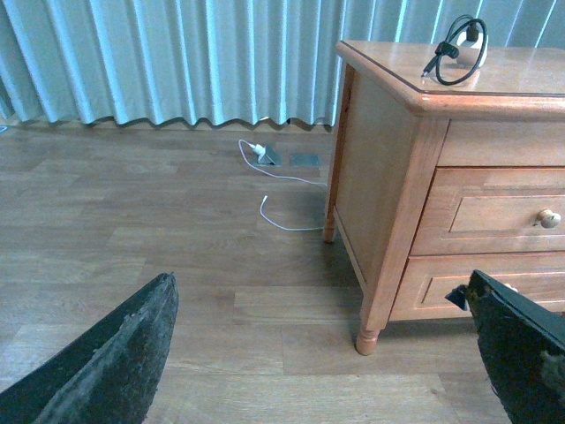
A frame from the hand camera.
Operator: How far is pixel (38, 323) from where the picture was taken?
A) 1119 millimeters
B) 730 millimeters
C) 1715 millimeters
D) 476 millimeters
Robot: B
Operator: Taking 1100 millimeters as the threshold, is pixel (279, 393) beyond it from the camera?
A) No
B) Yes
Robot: A
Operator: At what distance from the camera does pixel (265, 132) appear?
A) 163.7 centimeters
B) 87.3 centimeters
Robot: A
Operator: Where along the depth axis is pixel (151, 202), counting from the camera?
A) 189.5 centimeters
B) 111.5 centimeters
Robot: B
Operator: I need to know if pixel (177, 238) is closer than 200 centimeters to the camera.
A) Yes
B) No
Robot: A
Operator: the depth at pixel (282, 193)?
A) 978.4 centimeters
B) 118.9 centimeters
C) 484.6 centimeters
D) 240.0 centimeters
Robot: B
